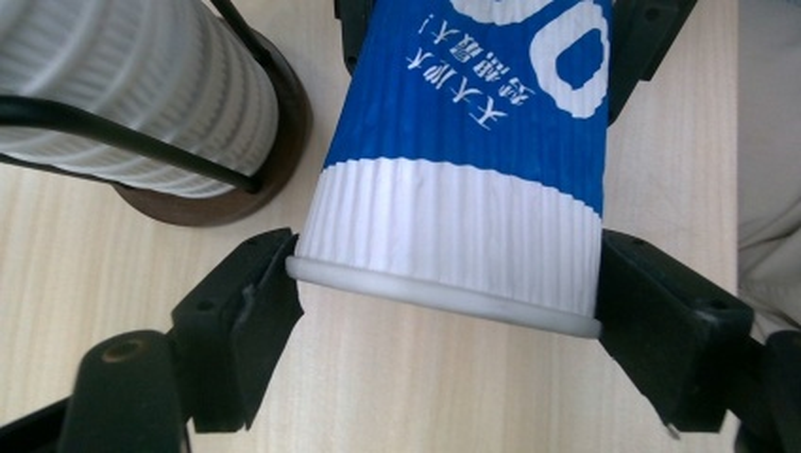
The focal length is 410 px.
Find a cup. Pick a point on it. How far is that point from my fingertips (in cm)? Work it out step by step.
Where the fingertips would meet: at (436, 253), depth ≈ 11.4 cm
Cup: at (454, 221), depth ≈ 6.3 cm
Forward = object depth − fingertip depth = 6.3 − 11.4 = -5.1 cm
Right of the fingertips ≈ -0.1 cm
Down from the fingertips ≈ -0.8 cm
Total distance = √(forward² + right² + down²) = √((-5.1)² + (-0.1)² + (-0.8)²) = 5.2 cm
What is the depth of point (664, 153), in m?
0.200
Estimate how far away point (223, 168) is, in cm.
16.5
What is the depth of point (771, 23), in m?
0.273
